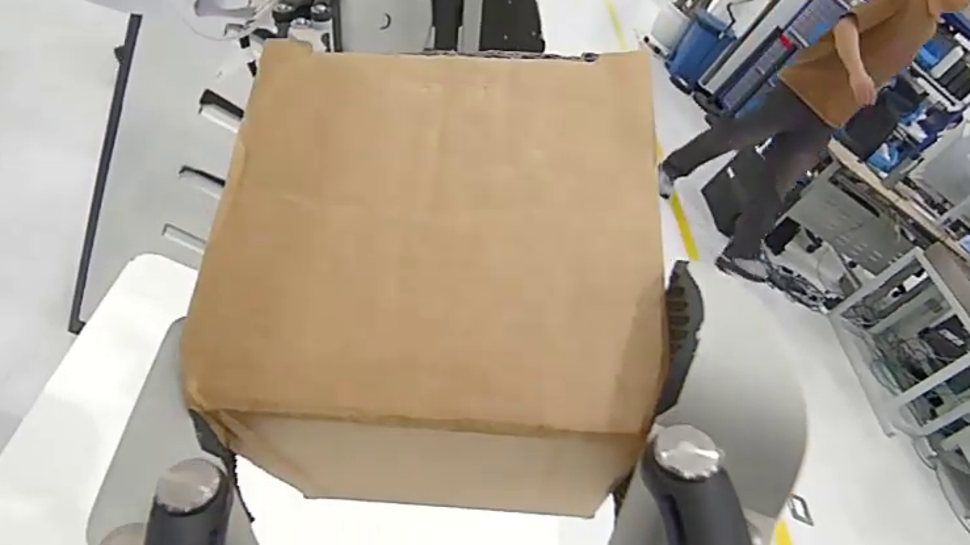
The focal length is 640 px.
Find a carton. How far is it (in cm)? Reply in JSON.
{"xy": [431, 277], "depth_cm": 10.9}
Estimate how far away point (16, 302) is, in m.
1.35
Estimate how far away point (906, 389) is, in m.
3.48
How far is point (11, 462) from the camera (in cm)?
53.4
